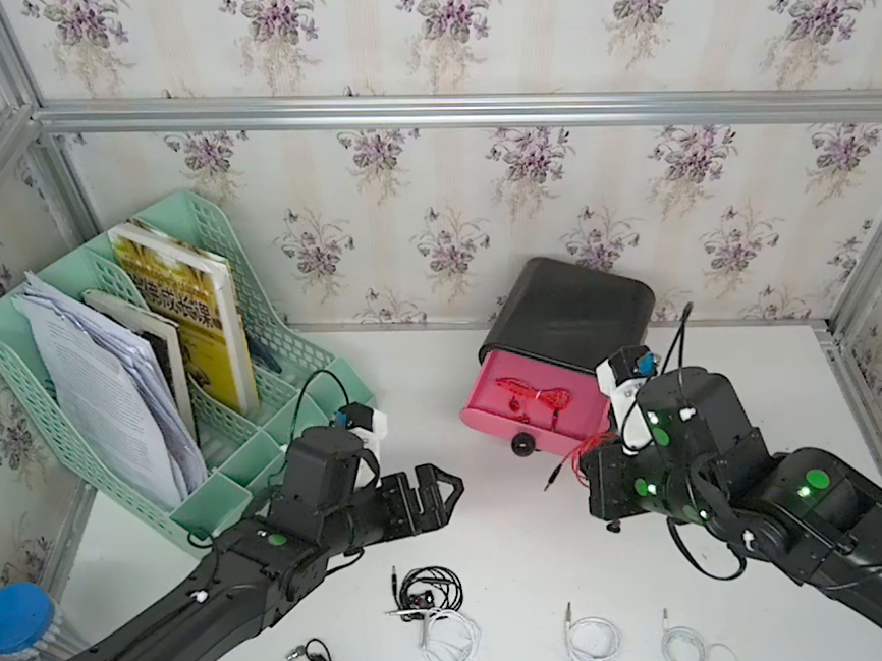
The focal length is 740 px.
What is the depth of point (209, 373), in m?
1.05
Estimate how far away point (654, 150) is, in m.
1.05
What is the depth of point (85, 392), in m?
0.94
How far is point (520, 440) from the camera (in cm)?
91.3
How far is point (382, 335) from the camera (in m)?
1.25
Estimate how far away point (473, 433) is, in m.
0.96
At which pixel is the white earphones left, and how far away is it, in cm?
(450, 640), 89.7 cm
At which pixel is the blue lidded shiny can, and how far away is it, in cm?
(7, 619), 71.0 cm
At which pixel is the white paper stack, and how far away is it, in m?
(105, 374), 0.848 m
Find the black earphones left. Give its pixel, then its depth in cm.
(315, 654), 87.9 cm
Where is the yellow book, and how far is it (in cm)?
(193, 287), 93.3 cm
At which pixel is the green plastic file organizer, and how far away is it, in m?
(297, 400), 1.027 m
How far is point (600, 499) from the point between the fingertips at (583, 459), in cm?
11.2
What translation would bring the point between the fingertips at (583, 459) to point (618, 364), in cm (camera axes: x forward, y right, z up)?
-10.0, 1.5, 9.2
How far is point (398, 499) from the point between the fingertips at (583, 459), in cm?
18.9
